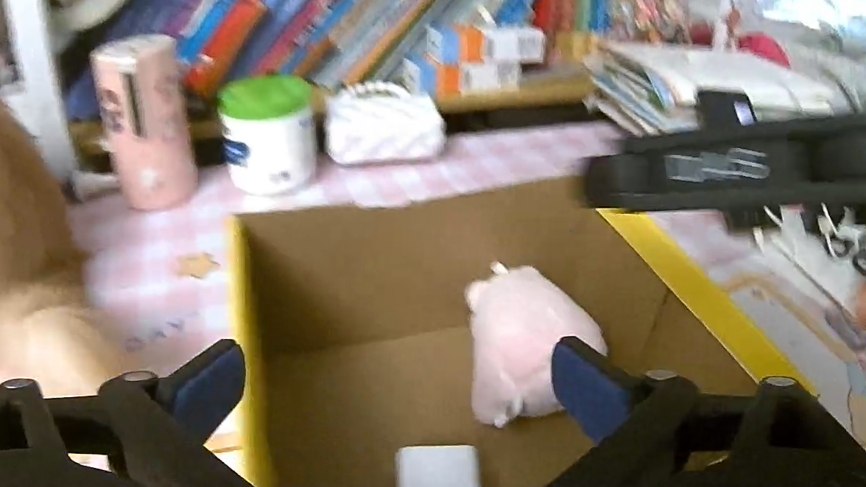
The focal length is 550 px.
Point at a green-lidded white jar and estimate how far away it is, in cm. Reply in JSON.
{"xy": [270, 136], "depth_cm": 51.8}
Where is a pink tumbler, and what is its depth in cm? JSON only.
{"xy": [149, 132], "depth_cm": 48.5}
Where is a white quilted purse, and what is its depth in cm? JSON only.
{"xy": [384, 129], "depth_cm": 58.4}
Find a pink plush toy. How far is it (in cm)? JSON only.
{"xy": [528, 346], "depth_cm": 29.3}
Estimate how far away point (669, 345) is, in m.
0.294
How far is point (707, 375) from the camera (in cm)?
25.9
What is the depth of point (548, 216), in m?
0.366
